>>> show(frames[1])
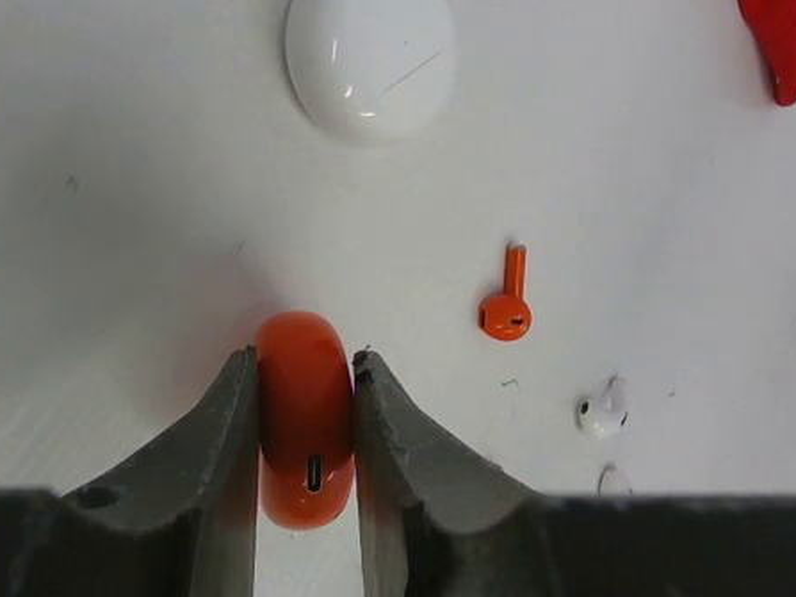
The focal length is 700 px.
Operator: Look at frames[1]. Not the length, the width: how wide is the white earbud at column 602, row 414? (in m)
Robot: 0.016
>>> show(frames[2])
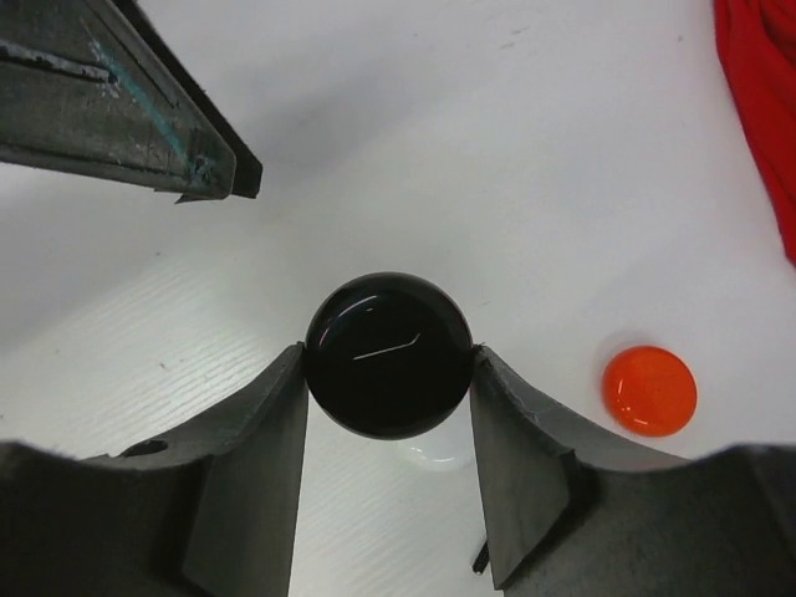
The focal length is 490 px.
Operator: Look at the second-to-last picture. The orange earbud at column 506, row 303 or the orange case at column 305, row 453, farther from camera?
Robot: orange earbud
